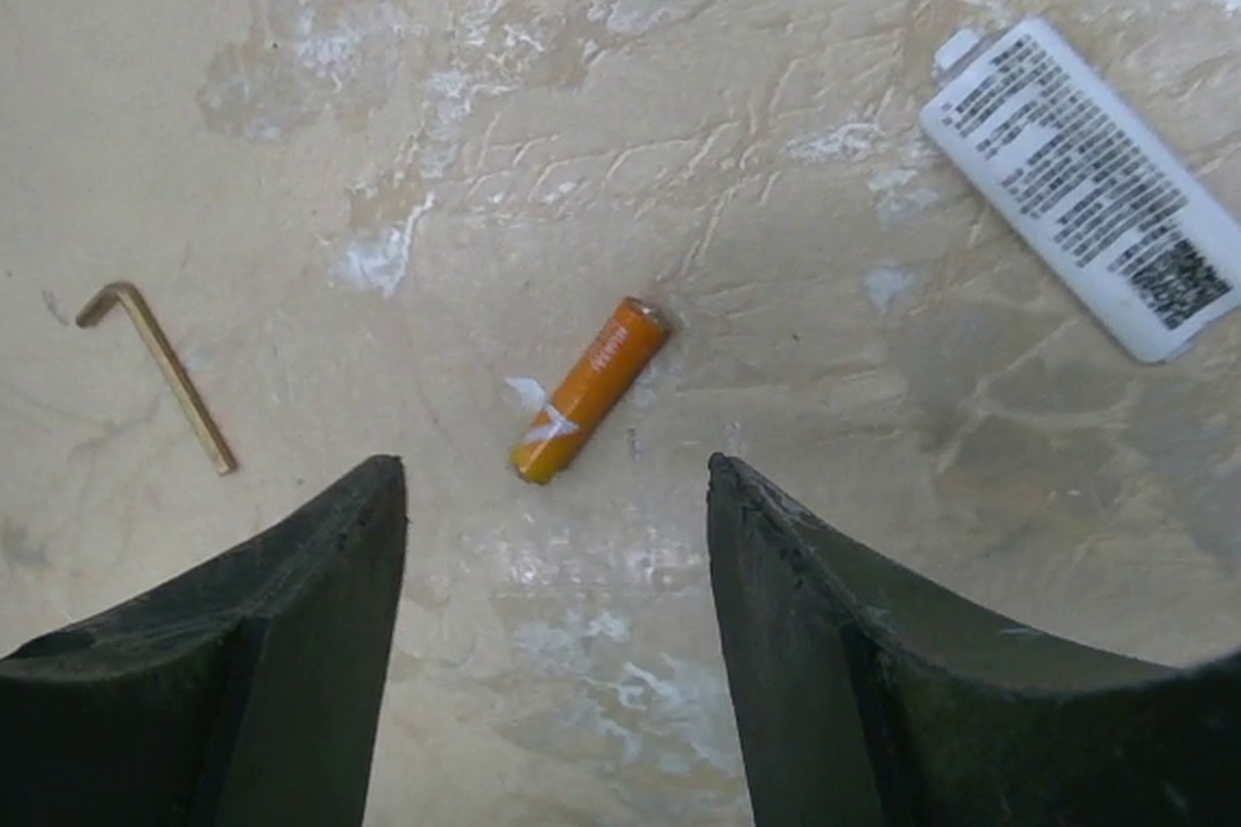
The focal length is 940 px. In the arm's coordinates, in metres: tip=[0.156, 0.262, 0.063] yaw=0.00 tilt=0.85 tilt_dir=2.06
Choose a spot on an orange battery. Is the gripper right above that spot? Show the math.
Orange battery: pixel (633, 334)
Where the gripper would land: (664, 433)
Error right in the image ≈ -0.004 m
Error up in the image ≈ 0.021 m
Image right, in the arm's axes = (cos(yaw), sin(yaw)) = (cos(0.00), sin(0.00)) = (1.000, 0.000)
Image up, in the arm's axes = (-sin(yaw), cos(yaw)) = (0.000, 1.000)
Move = error right × image right + error up × image up = -0.004 × (1.000, 0.000) + 0.021 × (0.000, 1.000) = (-0.004, 0.021) m
Target = tip + move = (0.156, 0.262) + (-0.004, 0.021) = (0.152, 0.283) m
Length of the move = √((-0.004)² + 0.021²) = 0.021 m
Lined up (within 0.02 m)? 0.021 ≥ 0.02, so no
